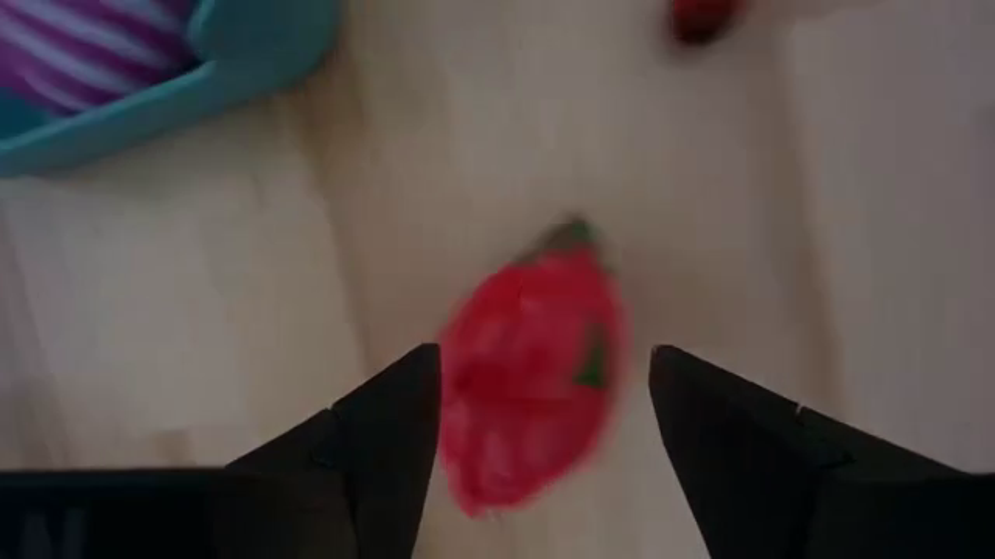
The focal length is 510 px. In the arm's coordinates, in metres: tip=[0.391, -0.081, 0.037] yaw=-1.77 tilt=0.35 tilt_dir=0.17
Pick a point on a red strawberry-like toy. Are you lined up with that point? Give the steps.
Red strawberry-like toy: at (529, 381)
Going straight down, the gripper lands at: (548, 366)
Error right in the image ≈ -0.005 m
Error up in the image ≈ -0.003 m
Image right, in the arm's axes = (cos(yaw), sin(yaw)) = (cos(-1.77), sin(-1.77)) = (-0.198, -0.980)
Image up, in the arm's axes = (-sin(yaw), cos(yaw)) = (0.980, -0.198)
Move = error right × image right + error up × image up = -0.005 × (-0.198, -0.980) + (-0.003) × (0.980, -0.198) = (-0.002, 0.005) m
New position = tip + move = (0.391, -0.081) + (-0.002, 0.005) = (0.389, -0.076) m
Distance to move = √((-0.002)² + 0.005²) = 0.005 m
Lined up (within 0.02 m)? 0.005 < 0.02, so yes
